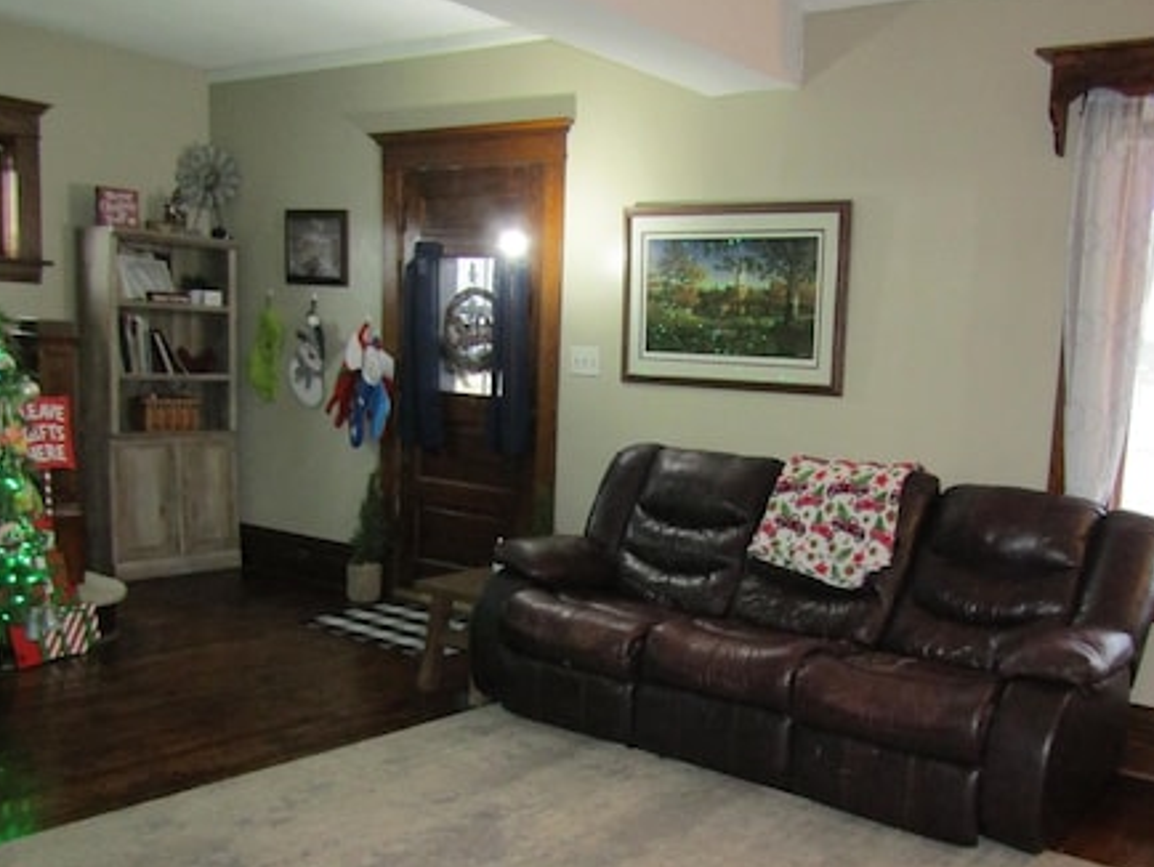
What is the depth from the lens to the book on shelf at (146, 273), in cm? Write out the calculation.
Edge pixels: (119, 276), (172, 276)
Real size parallel to the image plane: about 28.4 cm
Size in pixels = 172 - 119 = 53 px
Focal length: about 1130 px
Distance = focal length * real size / size in pixels = 1130 * 28.4 / 53 = 605.5 cm
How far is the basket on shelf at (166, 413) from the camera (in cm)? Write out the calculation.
Edge pixels: (139, 413), (201, 413)
Real size parallel to the image plane: about 33.9 cm
Size in pixels = 201 - 139 = 62 px
Distance = focal length * real size / size in pixels = 1130 * 33.9 / 62 = 617.9 cm
